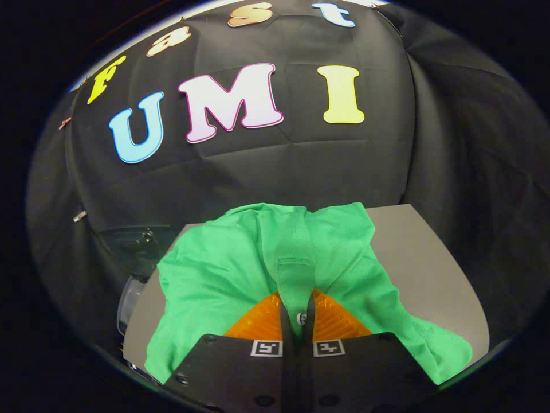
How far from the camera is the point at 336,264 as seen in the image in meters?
0.15

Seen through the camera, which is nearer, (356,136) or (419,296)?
(419,296)

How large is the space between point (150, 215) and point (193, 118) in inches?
20.93

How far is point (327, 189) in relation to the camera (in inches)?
28.83

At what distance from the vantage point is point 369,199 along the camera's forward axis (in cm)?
74.5

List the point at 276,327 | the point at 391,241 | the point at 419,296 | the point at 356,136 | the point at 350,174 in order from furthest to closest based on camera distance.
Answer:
the point at 350,174, the point at 356,136, the point at 391,241, the point at 419,296, the point at 276,327

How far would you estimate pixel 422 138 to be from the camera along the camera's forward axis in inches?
20.22

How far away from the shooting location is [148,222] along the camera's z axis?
30.38 inches

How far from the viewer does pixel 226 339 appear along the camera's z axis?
0.06m

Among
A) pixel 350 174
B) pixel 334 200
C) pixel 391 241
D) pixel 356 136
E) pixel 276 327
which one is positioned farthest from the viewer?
pixel 334 200

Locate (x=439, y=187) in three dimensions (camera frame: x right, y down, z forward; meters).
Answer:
(0.634, -0.095, 0.520)

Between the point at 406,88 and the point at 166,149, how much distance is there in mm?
983

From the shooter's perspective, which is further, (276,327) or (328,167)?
(328,167)

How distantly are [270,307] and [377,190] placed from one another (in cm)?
76.7

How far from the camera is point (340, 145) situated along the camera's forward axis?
2.088 feet

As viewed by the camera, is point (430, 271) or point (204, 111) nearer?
point (430, 271)

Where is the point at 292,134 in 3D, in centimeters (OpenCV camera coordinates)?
(5.5, -29.4, 62.3)

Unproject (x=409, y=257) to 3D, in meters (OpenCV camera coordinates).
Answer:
(0.150, 0.066, 0.165)

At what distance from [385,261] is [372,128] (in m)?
0.63

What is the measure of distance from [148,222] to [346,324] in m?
0.96

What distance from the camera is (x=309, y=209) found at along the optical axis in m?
0.78

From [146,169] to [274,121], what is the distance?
562 millimetres

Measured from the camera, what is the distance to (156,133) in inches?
22.60
